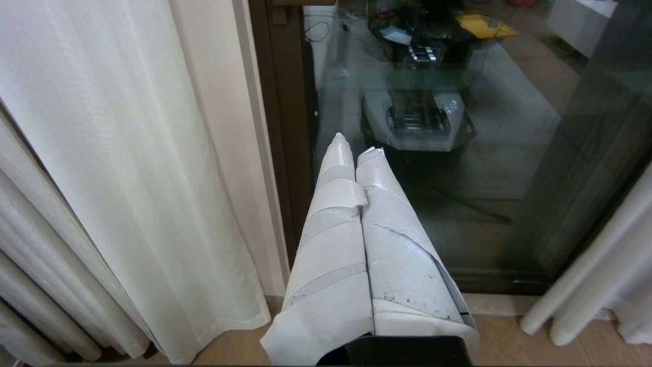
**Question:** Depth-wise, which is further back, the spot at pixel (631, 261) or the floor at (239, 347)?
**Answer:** The floor at (239, 347).

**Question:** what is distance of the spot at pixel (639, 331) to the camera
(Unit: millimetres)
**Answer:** 1045 millimetres.

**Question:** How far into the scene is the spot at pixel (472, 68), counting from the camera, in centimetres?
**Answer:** 76.8 centimetres.

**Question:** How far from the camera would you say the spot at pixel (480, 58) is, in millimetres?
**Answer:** 750 millimetres.

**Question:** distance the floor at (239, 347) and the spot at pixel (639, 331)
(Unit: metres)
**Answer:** 1.272 metres.

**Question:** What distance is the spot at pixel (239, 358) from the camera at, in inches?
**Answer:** 44.5 inches.

